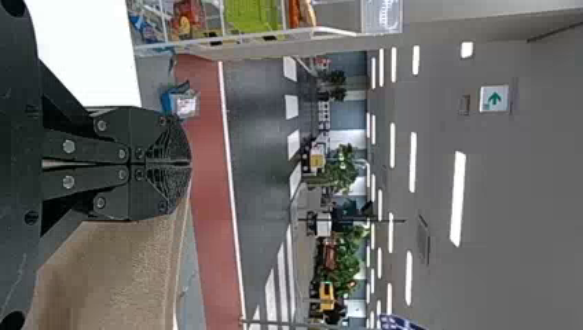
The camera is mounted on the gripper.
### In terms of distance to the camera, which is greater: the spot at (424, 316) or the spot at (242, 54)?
the spot at (424, 316)

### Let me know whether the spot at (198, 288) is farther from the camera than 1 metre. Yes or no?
yes

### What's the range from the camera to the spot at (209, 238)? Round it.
roughly 2.6 metres

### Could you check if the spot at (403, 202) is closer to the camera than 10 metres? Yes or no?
yes

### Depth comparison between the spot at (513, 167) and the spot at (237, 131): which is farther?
the spot at (237, 131)

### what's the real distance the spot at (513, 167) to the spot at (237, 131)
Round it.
roughly 2.8 metres

